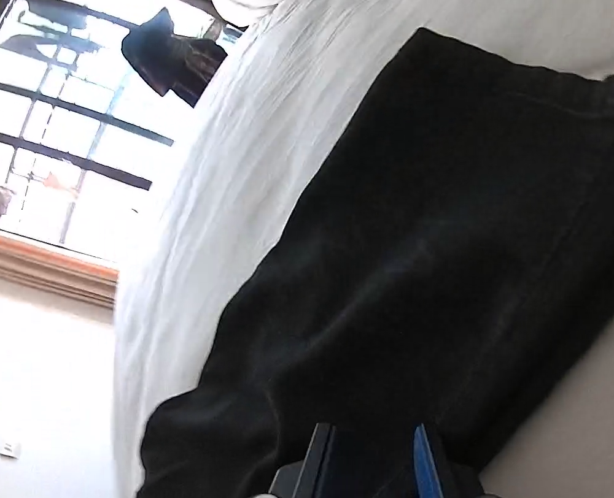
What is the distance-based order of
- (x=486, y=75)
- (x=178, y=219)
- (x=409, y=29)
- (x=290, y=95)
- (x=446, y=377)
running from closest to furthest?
1. (x=446, y=377)
2. (x=486, y=75)
3. (x=409, y=29)
4. (x=290, y=95)
5. (x=178, y=219)

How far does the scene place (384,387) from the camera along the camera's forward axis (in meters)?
0.171

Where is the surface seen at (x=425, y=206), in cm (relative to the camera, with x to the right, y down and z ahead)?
(6.3, -2.4, 19.7)

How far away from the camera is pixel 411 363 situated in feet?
0.544

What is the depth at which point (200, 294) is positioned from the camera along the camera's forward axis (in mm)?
457

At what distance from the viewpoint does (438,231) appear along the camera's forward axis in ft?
0.583

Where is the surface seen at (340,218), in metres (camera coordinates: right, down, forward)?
(0.021, -0.020, 0.242)

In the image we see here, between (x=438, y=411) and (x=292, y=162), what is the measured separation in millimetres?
297

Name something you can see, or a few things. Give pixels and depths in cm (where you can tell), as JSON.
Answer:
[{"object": "white bed sheet", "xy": [498, 2]}, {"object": "jeans", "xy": [461, 253], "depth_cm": 16.1}, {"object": "window", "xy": [44, 113]}]

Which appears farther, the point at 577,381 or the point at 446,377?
the point at 446,377

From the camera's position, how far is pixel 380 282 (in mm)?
189

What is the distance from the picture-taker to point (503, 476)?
0.117 meters

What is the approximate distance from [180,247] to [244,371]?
0.401 metres

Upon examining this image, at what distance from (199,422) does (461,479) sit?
26.4 centimetres

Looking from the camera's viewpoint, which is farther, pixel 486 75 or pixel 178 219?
pixel 178 219

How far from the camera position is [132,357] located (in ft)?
2.185

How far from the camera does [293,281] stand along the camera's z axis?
25.4cm

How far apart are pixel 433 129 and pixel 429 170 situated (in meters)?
0.029
